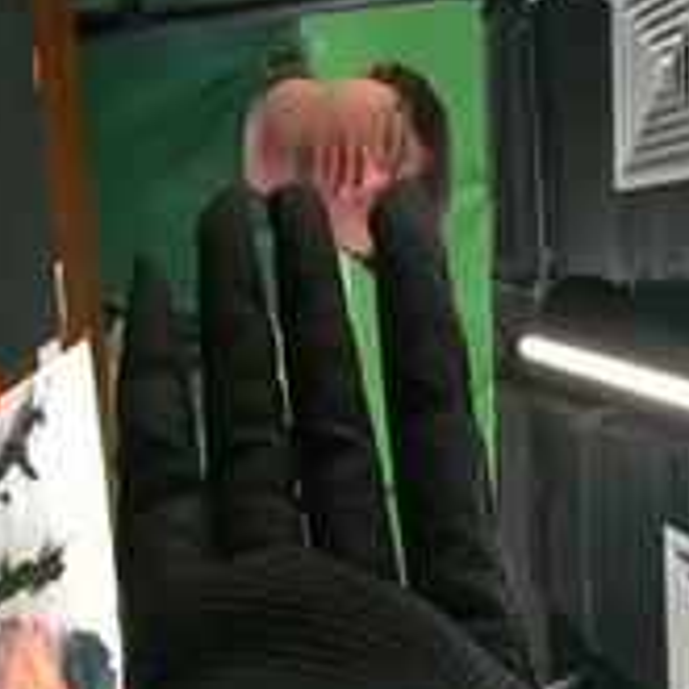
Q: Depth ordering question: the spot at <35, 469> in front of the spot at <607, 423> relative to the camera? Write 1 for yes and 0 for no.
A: 1
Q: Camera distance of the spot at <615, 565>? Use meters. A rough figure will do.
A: 2.7 meters
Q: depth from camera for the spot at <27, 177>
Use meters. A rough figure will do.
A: 0.3 meters
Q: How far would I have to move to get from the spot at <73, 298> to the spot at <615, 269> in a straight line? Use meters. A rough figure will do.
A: 2.7 meters
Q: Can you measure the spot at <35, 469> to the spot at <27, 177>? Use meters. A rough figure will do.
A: 0.1 meters
